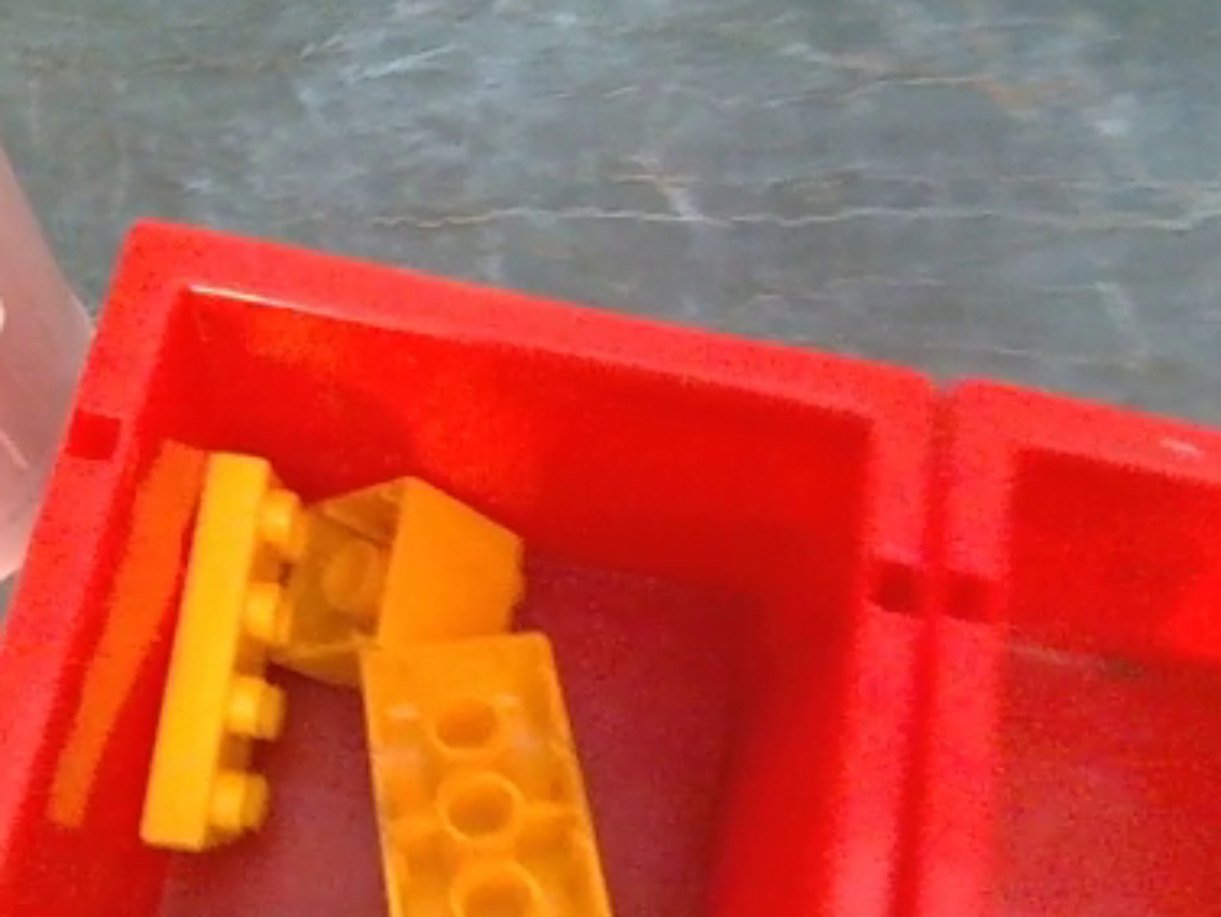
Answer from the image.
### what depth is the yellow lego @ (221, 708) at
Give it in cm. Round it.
It's about 20 centimetres away.

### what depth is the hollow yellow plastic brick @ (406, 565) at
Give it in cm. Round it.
It's about 22 centimetres away.

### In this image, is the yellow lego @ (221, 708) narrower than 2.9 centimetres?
Yep

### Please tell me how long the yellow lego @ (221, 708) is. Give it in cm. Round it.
Estimated 6 centimetres.

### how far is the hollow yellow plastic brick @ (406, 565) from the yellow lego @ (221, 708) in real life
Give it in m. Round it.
Roughly 0.04 metres.

